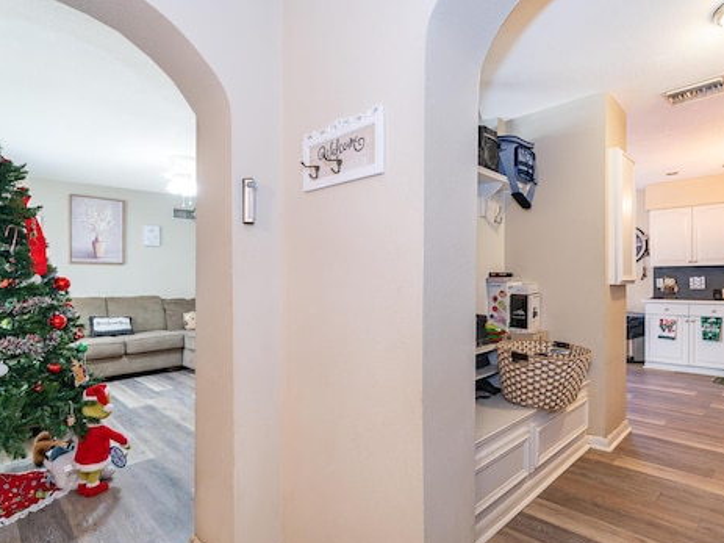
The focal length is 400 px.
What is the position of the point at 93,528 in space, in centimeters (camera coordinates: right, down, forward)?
(-125, 120, 193)

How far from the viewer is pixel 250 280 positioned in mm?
1489

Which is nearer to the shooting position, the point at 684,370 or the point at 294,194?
the point at 294,194

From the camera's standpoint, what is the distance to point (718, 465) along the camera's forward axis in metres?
2.42

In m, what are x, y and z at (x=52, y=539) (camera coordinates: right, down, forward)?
(-1.38, 1.19, 1.84)

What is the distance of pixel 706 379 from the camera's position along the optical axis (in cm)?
443

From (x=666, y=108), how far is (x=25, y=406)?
441 centimetres

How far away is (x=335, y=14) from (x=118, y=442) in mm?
2483

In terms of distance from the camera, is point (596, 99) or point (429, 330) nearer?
point (429, 330)

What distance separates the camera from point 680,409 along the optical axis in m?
3.47

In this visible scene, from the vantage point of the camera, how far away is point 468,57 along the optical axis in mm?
1243

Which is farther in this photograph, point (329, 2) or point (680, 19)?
point (680, 19)

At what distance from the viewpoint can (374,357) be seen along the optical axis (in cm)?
124

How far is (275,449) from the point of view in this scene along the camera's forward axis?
155 centimetres

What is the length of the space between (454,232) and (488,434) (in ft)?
3.60

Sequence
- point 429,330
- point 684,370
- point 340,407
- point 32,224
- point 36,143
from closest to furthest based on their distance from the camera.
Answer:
1. point 429,330
2. point 340,407
3. point 32,224
4. point 36,143
5. point 684,370

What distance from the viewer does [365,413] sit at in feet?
4.15

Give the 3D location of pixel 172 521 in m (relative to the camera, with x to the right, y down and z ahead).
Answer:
(-0.91, 1.20, 1.97)

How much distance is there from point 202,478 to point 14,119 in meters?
3.40

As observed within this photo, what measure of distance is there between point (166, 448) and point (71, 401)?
838 millimetres

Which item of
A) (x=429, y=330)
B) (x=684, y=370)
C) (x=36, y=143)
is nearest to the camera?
(x=429, y=330)

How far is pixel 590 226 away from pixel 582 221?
0.06m

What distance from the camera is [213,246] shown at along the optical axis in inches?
60.8
